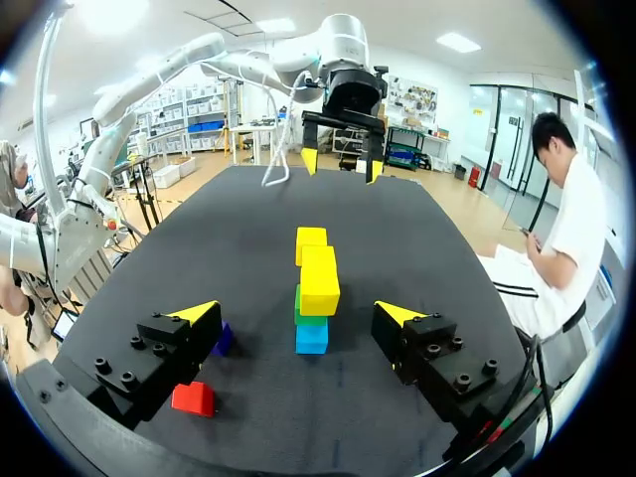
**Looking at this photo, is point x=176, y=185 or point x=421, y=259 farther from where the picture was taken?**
point x=176, y=185

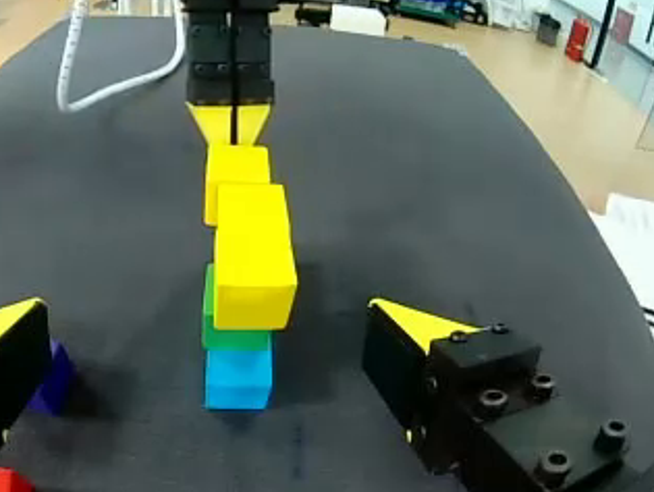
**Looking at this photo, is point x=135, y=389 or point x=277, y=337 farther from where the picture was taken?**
point x=277, y=337

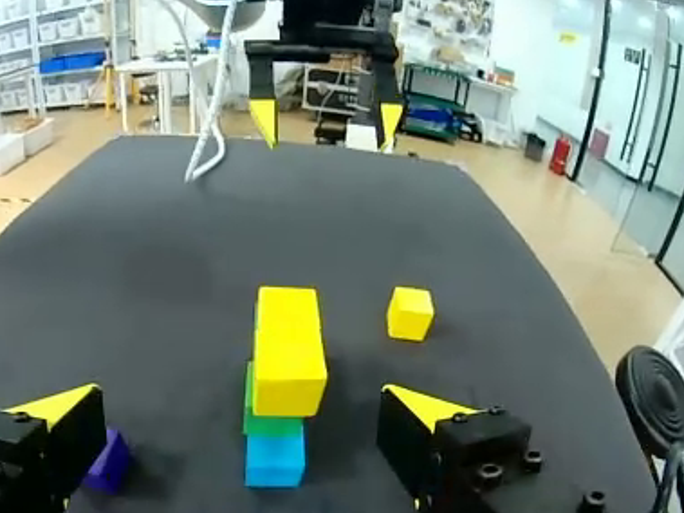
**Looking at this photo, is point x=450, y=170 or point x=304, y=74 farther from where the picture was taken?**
point x=304, y=74

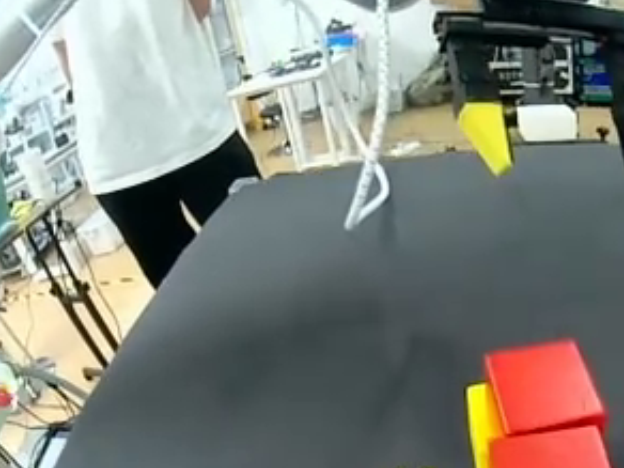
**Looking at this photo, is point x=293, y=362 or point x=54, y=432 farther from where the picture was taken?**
point x=54, y=432

